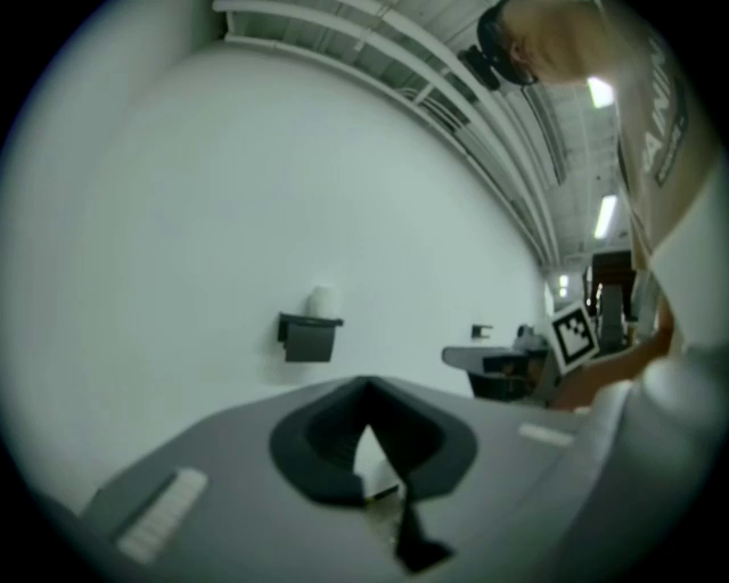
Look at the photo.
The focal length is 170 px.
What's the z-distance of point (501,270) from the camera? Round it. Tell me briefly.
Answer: Point (501,270) lies at roughly 138cm from the camera.
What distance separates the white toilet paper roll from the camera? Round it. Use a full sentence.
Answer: The white toilet paper roll has a depth from the camera of 47cm.
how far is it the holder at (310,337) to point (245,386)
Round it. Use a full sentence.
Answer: In the real scene, the holder at (310,337) and point (245,386) are separated by 27cm, point to point.
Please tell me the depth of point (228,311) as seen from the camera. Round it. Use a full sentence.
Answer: The distance from the camera to point (228,311) comes out to 41cm.
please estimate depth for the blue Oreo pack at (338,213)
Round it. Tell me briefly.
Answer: This photo doesn't show any blue Oreo pack.
